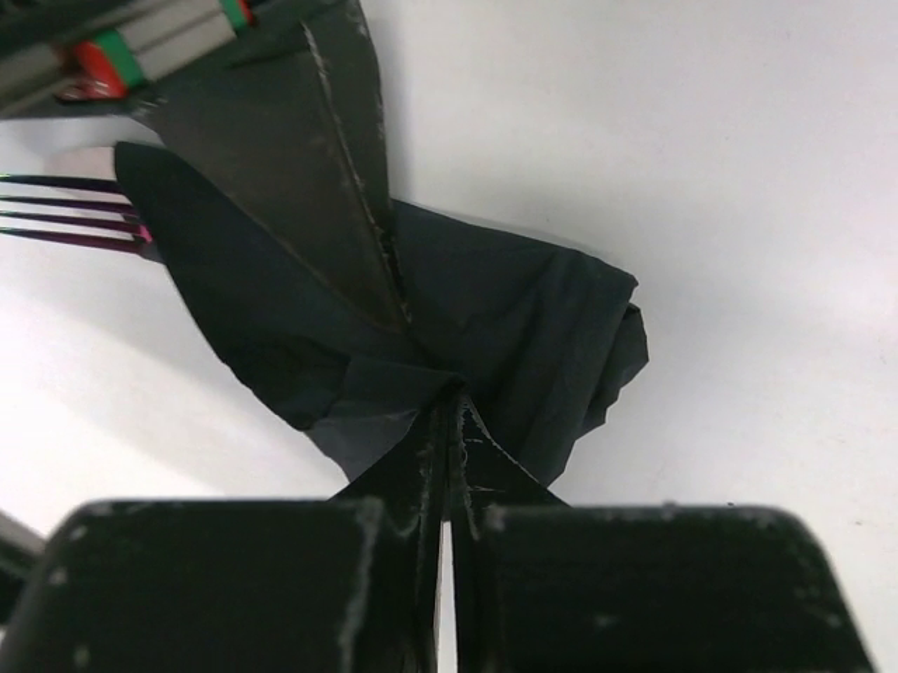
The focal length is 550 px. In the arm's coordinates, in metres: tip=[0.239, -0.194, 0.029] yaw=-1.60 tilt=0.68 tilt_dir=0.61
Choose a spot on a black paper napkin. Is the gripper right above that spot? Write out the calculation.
Black paper napkin: at (491, 323)
Going straight down, the gripper lands at: (477, 377)
Offset right in the image ≈ 0.010 m
Offset up in the image ≈ 0.023 m
Image right, in the arm's axes = (cos(yaw), sin(yaw)) = (cos(-1.60), sin(-1.60)) = (-0.029, -1.000)
Image up, in the arm's axes = (-sin(yaw), cos(yaw)) = (1.000, -0.029)
Move = offset right × image right + offset up × image up = 0.010 × (-0.029, -1.000) + 0.023 × (1.000, -0.029) = (0.023, -0.011) m
Target = tip + move = (0.239, -0.194) + (0.023, -0.011) = (0.262, -0.205) m
Length of the move = √(0.023² + (-0.011)²) = 0.025 m
Lined up (within 0.02 m)? 0.025 ≥ 0.02, so no
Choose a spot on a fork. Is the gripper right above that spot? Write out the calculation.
Fork: at (115, 241)
Going straight down, the gripper lands at: (477, 377)
Offset right in the image ≈ -0.142 m
Offset up in the image ≈ 0.034 m
Image right, in the arm's axes = (cos(yaw), sin(yaw)) = (cos(-1.60), sin(-1.60)) = (-0.029, -1.000)
Image up, in the arm's axes = (-sin(yaw), cos(yaw)) = (1.000, -0.029)
Move = offset right × image right + offset up × image up = -0.142 × (-0.029, -1.000) + 0.034 × (1.000, -0.029) = (0.038, 0.141) m
Target = tip + move = (0.239, -0.194) + (0.038, 0.141) = (0.277, -0.053) m
Length of the move = √(0.038² + 0.141²) = 0.146 m
Lined up (within 0.02 m)? 0.146 ≥ 0.02, so no
